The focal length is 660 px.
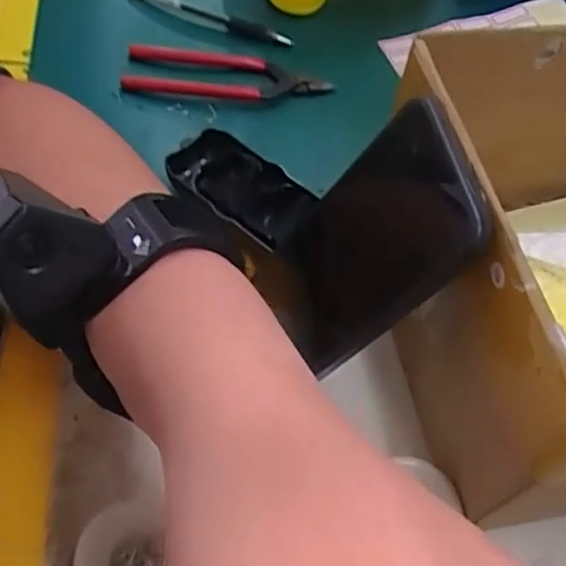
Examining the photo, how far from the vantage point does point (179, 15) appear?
516mm

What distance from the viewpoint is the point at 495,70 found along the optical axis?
320mm

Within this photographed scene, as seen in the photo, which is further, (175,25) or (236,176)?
(175,25)

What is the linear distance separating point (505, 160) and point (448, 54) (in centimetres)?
11.1

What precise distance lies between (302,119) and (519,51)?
7.78 inches

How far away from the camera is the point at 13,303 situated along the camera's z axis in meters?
0.17

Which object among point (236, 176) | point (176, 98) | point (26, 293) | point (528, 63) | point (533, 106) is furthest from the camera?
point (176, 98)

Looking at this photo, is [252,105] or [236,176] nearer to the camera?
[236,176]

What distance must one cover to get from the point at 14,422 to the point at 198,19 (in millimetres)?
334

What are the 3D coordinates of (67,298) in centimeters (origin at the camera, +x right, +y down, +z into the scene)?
(-5.9, 0.4, 17.9)

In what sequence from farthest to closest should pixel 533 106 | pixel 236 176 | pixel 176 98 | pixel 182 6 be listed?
pixel 182 6
pixel 176 98
pixel 236 176
pixel 533 106

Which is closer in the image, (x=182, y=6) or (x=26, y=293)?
(x=26, y=293)

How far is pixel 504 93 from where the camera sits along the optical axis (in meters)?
0.34

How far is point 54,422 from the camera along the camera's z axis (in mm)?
340

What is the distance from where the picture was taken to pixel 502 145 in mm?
384

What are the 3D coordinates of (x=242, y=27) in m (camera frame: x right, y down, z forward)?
(-0.031, -0.197, 0.505)

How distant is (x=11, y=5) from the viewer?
0.51 m

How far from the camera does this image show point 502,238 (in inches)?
9.45

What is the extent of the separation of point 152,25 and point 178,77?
7.4 centimetres

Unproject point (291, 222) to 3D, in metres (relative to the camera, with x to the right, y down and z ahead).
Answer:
(0.005, -0.037, 0.405)

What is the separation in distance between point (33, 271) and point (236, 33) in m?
0.39

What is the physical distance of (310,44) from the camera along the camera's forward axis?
506mm
